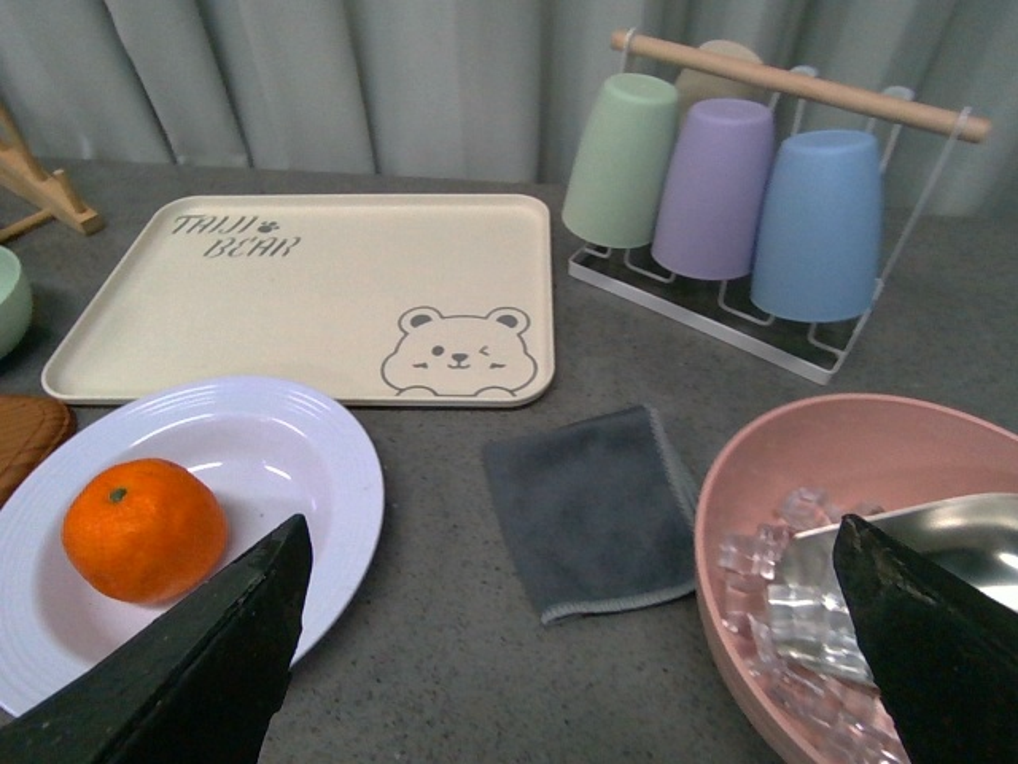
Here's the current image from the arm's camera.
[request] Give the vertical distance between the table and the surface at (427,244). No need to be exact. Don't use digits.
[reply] zero centimetres
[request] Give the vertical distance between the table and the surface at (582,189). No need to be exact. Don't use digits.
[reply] ten centimetres
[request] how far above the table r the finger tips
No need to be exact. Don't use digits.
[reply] twenty-five centimetres
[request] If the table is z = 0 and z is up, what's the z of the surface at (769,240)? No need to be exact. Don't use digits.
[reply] ten centimetres
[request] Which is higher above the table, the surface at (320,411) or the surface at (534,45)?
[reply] the surface at (534,45)
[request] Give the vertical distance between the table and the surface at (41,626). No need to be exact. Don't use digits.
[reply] three centimetres
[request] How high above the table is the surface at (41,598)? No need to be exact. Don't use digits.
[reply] three centimetres
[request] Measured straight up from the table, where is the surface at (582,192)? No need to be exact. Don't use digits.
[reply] nine centimetres
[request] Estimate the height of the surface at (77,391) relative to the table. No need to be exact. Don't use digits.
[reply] zero centimetres
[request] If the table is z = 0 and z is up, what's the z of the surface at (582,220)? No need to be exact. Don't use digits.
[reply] seven centimetres
